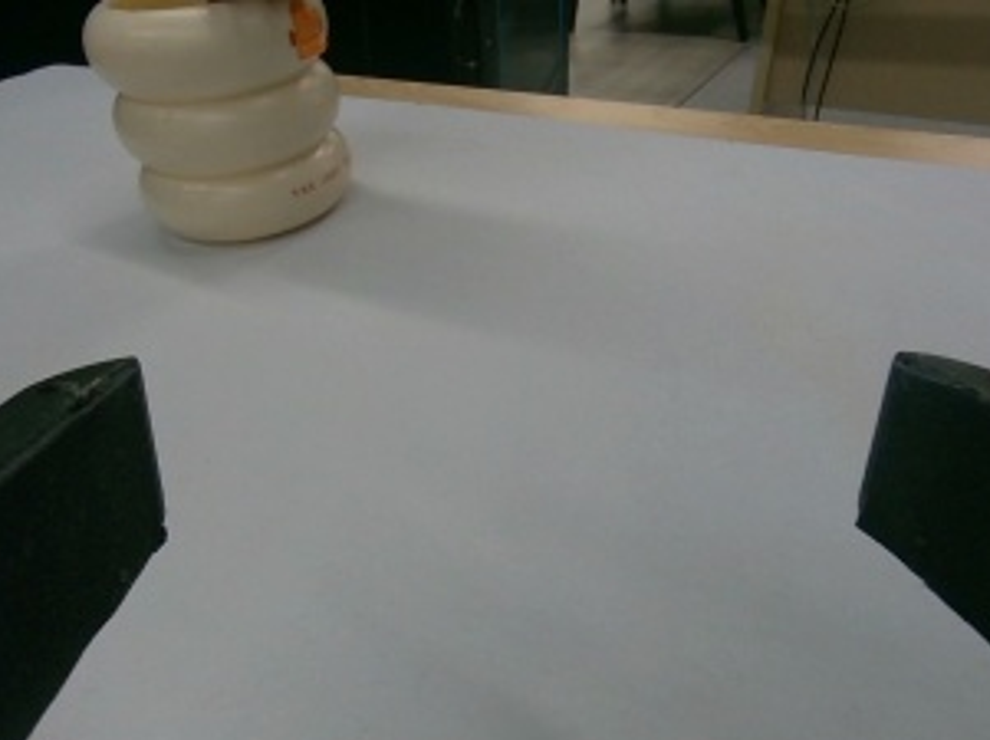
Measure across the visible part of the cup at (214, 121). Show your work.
True span ~ 9.5 cm
Endpoints: (113, 121), (333, 121)
Apparent span = 333 - 113 = 220 px
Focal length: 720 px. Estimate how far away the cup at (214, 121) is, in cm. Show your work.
Distance = focal length * true span / apparent span = 720 * 9.5 / 220 = 31.1 cm
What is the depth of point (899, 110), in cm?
127.1
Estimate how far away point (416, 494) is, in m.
0.202
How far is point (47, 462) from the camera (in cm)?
6.9
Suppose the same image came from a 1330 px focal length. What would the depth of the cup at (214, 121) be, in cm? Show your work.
Distance = focal length * true span / apparent span = 1330 * 9.5 / 220 = 57.4 cm
